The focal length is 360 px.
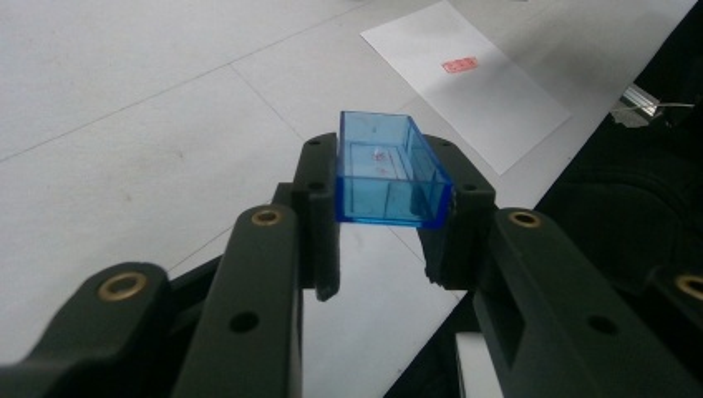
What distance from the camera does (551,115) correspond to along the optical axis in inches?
11.10

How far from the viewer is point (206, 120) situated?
0.669 feet

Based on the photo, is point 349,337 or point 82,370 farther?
point 349,337

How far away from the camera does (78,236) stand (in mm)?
160

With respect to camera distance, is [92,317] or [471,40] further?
[471,40]

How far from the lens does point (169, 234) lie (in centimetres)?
17.0

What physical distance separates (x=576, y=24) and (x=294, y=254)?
0.415 metres

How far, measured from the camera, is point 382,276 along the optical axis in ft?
0.613

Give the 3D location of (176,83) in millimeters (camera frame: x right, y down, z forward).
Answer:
(-102, -67, 210)

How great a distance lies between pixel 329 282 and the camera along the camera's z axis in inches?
3.60

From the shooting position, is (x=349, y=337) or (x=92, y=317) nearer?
(x=92, y=317)

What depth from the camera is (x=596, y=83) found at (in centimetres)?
31.8

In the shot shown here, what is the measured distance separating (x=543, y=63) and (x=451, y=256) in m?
0.293

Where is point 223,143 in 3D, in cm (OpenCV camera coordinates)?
(-7.1, -3.1, 20.0)

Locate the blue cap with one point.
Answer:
(390, 169)

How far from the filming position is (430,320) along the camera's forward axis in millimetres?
182

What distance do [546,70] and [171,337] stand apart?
345mm

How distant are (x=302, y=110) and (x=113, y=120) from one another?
0.103 meters
